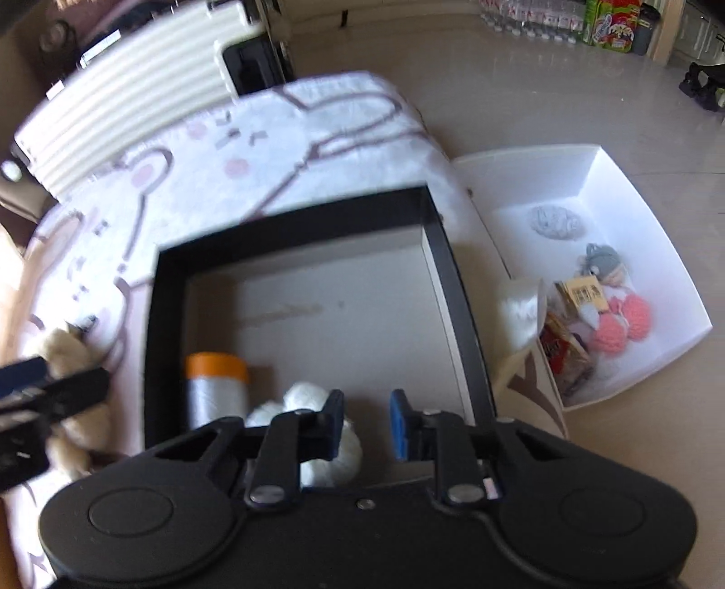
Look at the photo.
- nearer of the grey yarn ball at [555, 222] and the spot at [465, 572]: the spot at [465, 572]
- nearer of the orange cap at [217, 366] and the grey plush at [603, 263]: the orange cap
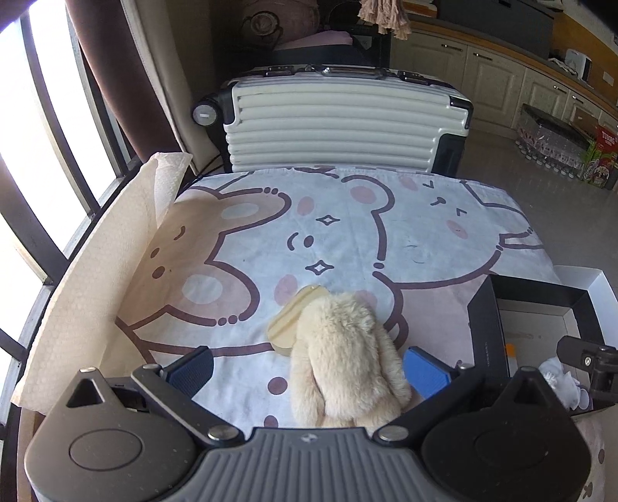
- nearer of the plush toy at [344, 359] and the bear-print cloth at [348, 232]: the plush toy
- nearer of the black box at [483, 332] and the spot at [393, 200]: the black box at [483, 332]
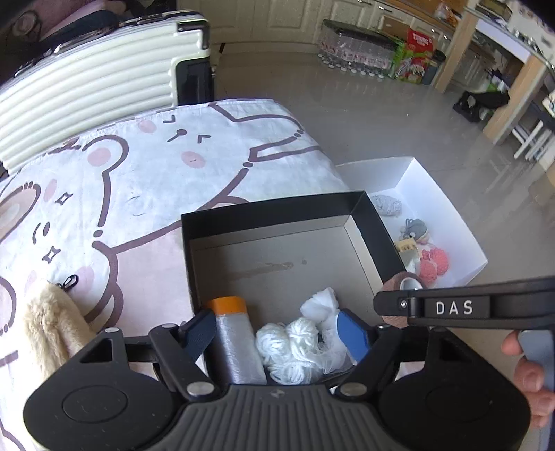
- nearer of the cream suitcase at [97, 76] and the orange-capped grey roll at [236, 343]: the orange-capped grey roll
- nearer of the black box at [278, 208] and the white tray at [434, 187]: the black box
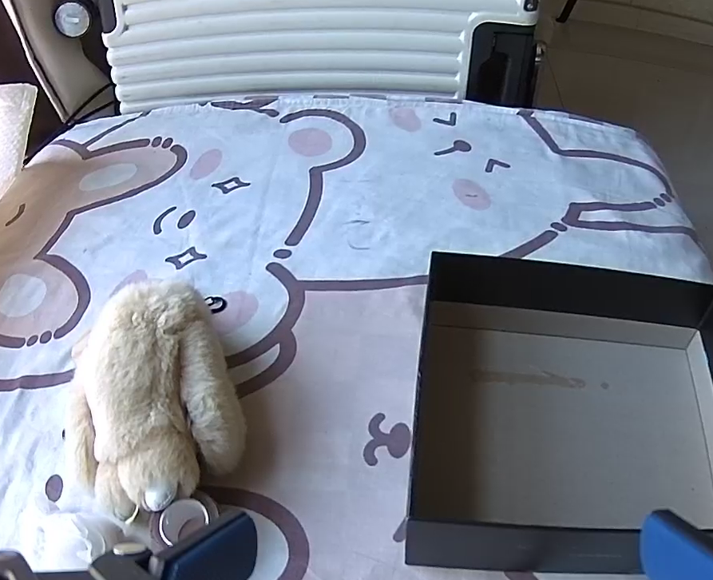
- nearer of the white ribbed suitcase at [313, 21] and the cream plush rabbit at [155, 389]: the cream plush rabbit
- nearer of the empty black box at [577, 421] and the spot at [66, 195]: the empty black box at [577, 421]
